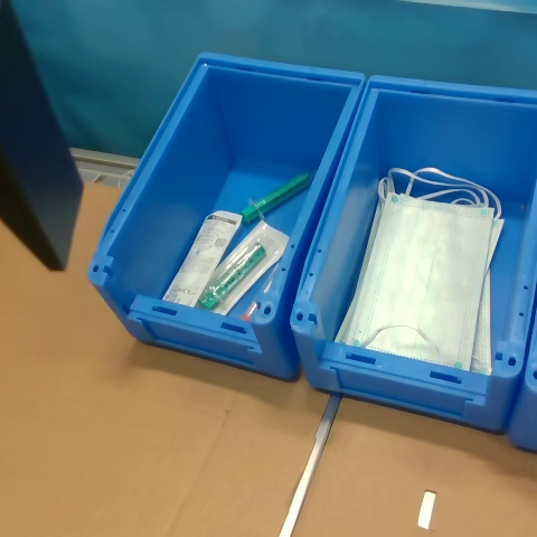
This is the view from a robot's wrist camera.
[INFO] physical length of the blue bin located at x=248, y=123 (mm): 260
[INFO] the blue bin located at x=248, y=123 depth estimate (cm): 65.9
